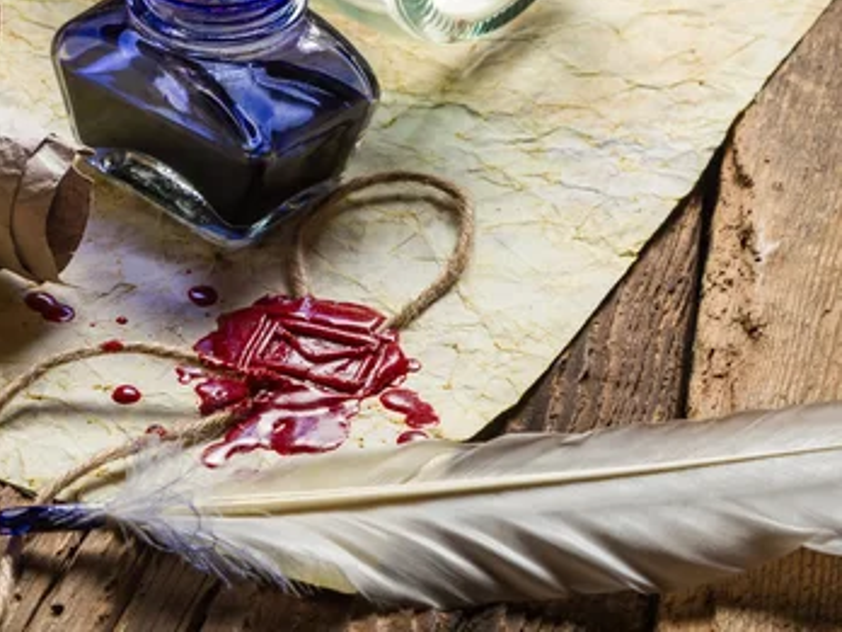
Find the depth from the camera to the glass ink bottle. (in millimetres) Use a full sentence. The distance between the lens and the glass ink bottle is 570 millimetres.
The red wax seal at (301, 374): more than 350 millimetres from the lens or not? Yes.
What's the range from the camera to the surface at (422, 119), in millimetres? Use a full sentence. The surface at (422, 119) sits 615 millimetres from the camera.
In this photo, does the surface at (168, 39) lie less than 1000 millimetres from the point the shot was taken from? Yes.
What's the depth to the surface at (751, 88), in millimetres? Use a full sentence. The surface at (751, 88) sits 613 millimetres from the camera.
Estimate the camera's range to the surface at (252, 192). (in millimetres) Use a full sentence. From the lens, the surface at (252, 192) is about 572 millimetres away.
